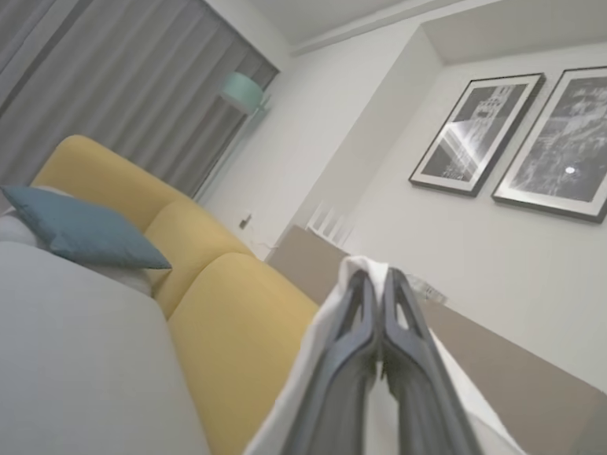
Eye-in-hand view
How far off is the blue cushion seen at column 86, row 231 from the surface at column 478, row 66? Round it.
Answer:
1.9 m
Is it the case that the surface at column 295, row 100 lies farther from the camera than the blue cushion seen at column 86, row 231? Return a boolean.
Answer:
True
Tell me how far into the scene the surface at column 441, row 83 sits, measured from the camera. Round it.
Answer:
2.1 m
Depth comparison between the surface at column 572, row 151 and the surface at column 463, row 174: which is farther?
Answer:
The surface at column 463, row 174
